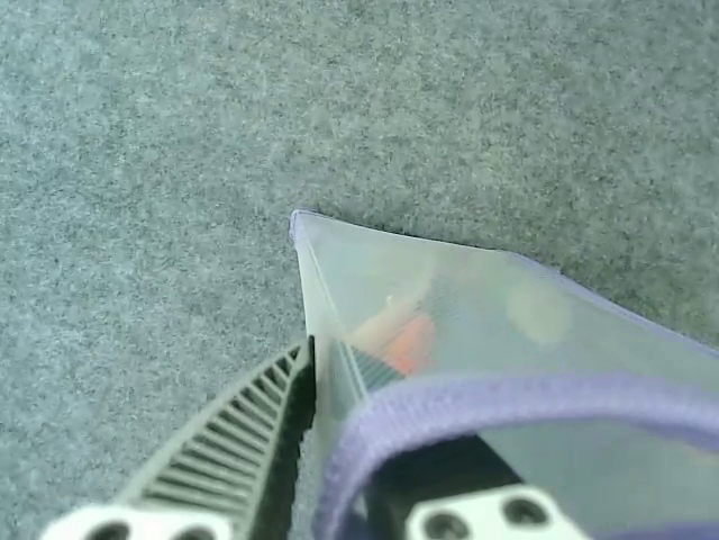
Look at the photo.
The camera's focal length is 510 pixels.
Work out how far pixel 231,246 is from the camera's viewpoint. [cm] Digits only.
28.5
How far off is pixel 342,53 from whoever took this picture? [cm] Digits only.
30.3
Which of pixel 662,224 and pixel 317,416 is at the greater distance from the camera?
pixel 662,224
